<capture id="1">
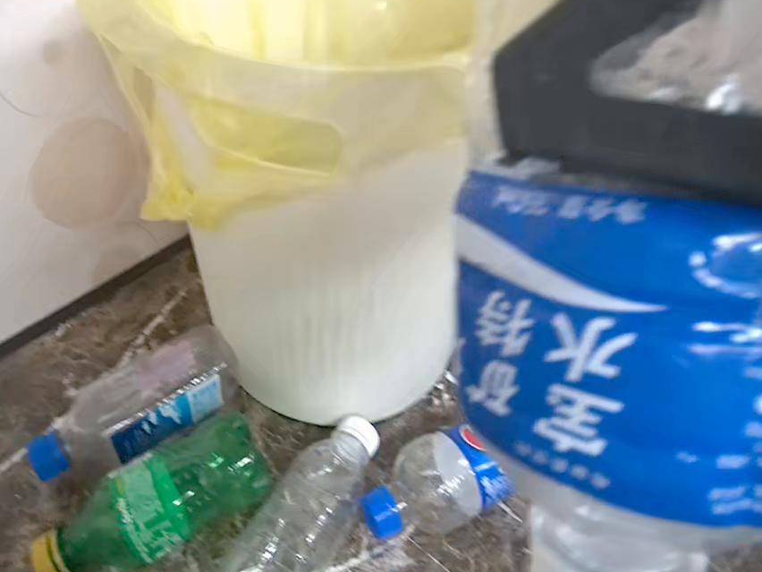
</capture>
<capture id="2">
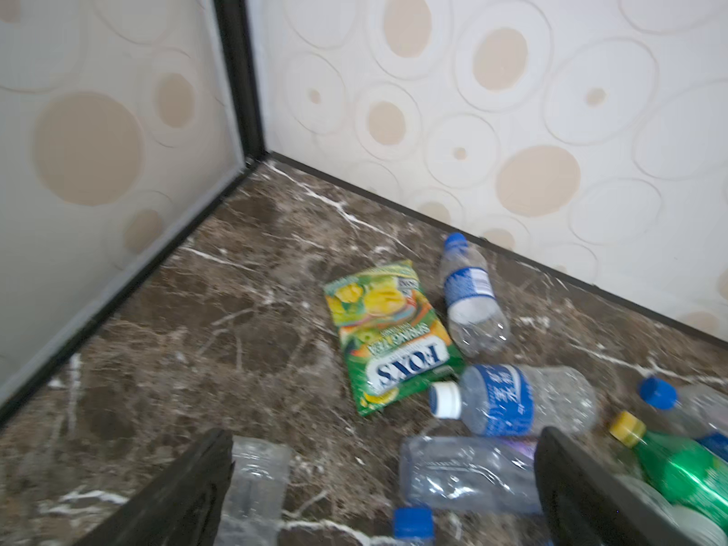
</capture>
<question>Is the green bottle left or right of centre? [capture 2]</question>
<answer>Right</answer>
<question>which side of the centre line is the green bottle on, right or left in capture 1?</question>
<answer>Left</answer>
